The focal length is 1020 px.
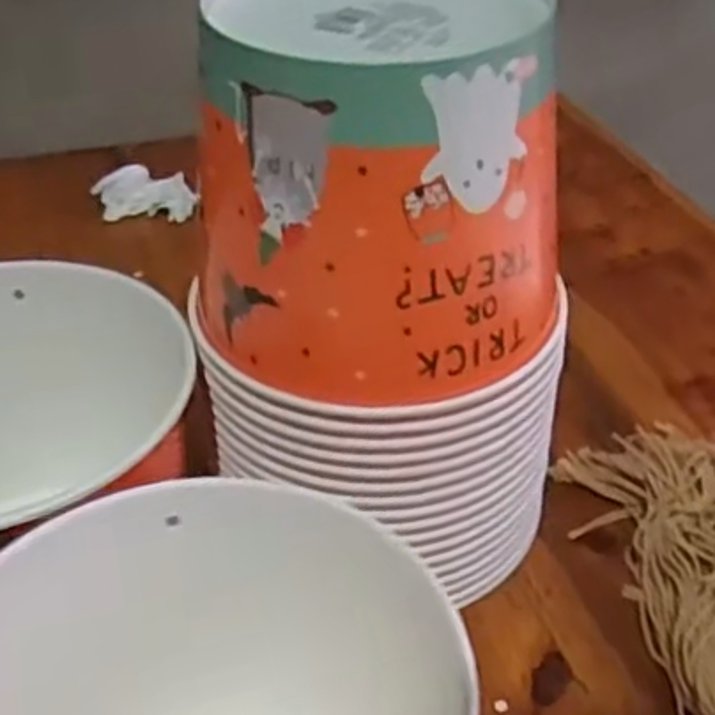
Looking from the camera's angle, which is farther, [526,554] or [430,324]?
[526,554]

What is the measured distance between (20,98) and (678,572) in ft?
2.03

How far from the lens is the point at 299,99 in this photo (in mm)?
337

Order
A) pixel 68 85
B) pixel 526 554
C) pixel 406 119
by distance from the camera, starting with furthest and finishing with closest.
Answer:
pixel 68 85, pixel 526 554, pixel 406 119

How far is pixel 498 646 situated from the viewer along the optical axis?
46.0 cm

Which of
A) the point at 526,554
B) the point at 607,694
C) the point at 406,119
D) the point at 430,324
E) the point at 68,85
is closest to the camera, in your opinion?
the point at 406,119

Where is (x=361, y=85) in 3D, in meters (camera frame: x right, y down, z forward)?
(0.002, -0.089, 0.333)

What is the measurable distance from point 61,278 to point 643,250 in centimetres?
40.7

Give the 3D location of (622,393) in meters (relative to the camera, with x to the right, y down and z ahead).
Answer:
(0.156, 0.021, 0.596)

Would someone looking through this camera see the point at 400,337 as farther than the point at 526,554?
No

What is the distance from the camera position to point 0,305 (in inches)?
18.73

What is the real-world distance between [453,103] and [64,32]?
54.0cm

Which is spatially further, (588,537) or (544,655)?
(588,537)

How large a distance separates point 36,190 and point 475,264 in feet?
1.65

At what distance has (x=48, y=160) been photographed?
80.4 centimetres

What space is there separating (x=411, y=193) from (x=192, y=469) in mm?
166

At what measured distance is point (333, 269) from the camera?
0.37 m

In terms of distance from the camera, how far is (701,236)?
720 millimetres

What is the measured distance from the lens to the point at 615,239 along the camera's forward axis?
0.72m

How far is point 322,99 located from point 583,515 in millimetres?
276

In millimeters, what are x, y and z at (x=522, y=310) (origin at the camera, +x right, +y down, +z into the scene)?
(66, -19, 402)

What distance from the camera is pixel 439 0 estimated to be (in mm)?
394

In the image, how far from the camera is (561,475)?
53.4 centimetres
